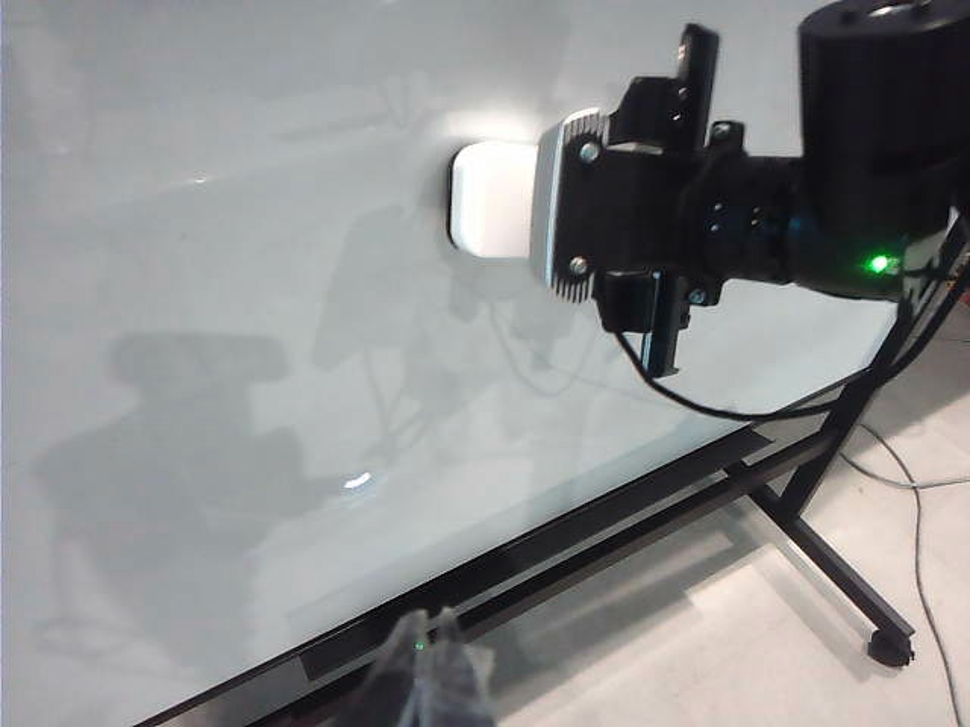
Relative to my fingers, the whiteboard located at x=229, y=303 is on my left.
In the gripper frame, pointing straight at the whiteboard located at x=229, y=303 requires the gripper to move down.
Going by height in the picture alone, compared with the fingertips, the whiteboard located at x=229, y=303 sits higher.
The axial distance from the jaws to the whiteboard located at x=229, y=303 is 10.6 inches.
